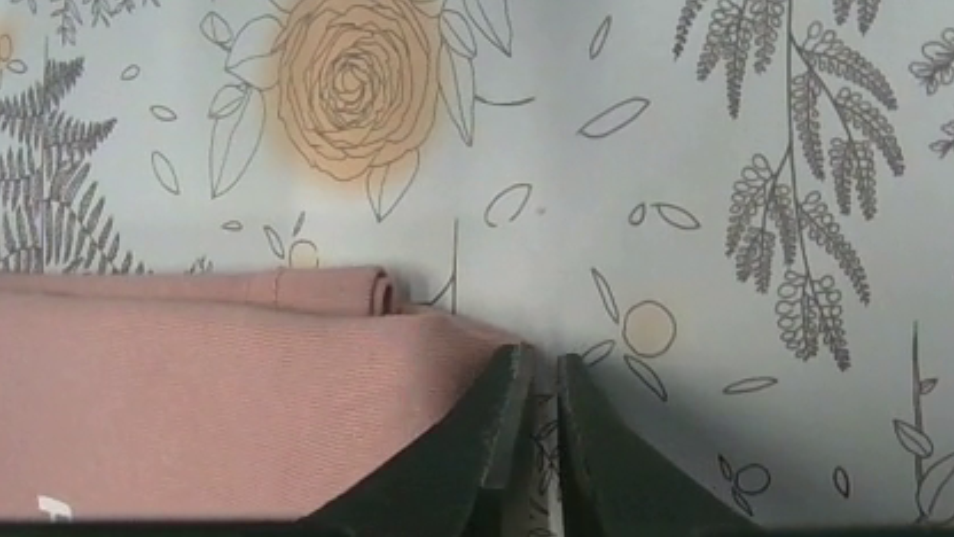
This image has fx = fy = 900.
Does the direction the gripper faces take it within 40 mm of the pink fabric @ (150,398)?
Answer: No.
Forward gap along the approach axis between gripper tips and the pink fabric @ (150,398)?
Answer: 7 mm.
